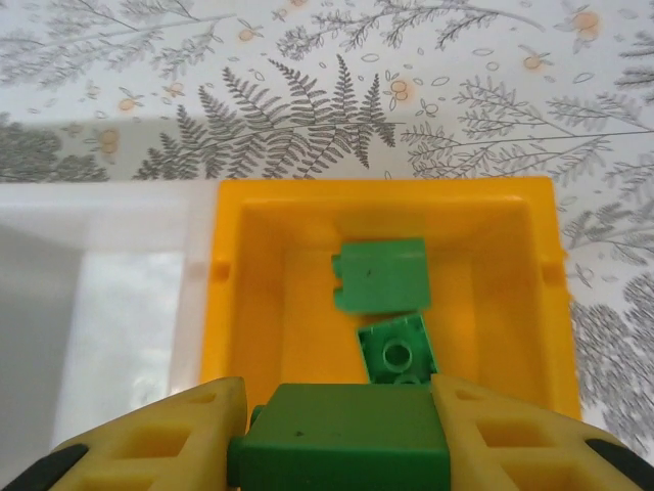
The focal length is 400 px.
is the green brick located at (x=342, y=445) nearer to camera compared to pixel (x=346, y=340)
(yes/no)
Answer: Yes
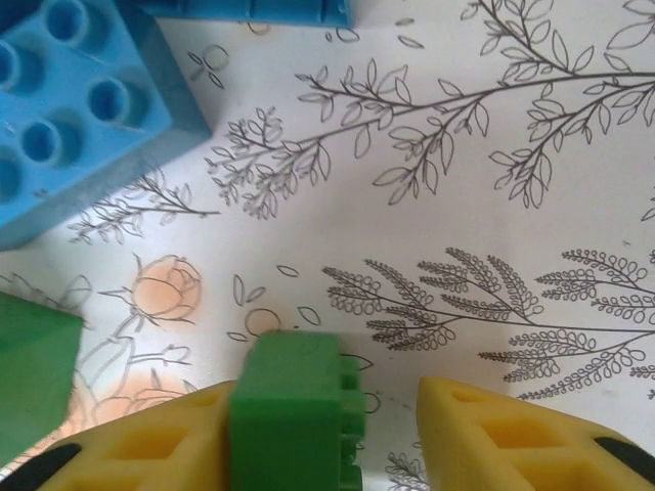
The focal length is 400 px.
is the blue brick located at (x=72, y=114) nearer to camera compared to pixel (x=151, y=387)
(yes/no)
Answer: Yes
